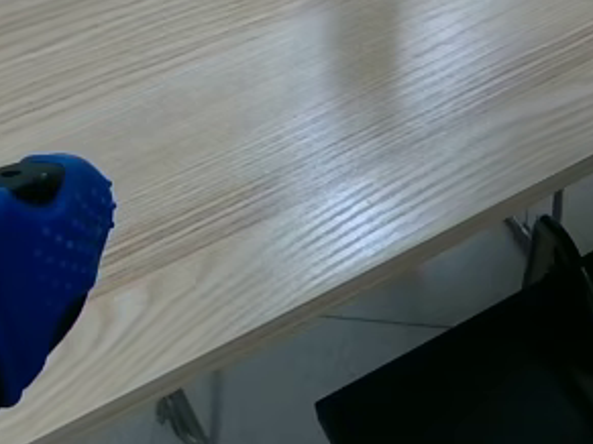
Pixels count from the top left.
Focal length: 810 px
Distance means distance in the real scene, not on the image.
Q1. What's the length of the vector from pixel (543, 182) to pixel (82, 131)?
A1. 184 mm

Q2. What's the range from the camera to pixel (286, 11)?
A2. 354 mm

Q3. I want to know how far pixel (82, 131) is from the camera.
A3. 329 mm

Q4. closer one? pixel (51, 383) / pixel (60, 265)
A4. pixel (60, 265)

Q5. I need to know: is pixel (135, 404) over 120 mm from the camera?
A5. yes

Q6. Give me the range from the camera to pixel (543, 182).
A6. 301 mm

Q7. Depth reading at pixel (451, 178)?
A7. 303 mm

